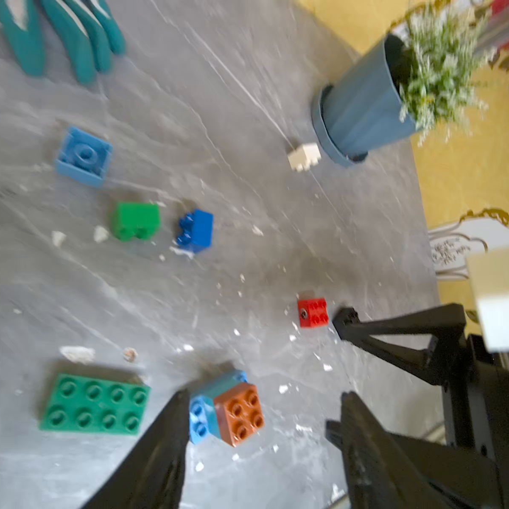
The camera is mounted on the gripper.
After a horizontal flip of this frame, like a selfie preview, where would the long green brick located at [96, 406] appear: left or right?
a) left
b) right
b)
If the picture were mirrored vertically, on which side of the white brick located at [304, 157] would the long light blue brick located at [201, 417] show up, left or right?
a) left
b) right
a)
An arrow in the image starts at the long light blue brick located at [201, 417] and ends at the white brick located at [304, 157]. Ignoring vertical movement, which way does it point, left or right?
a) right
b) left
a)
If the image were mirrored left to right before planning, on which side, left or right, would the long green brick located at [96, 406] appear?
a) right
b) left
a)
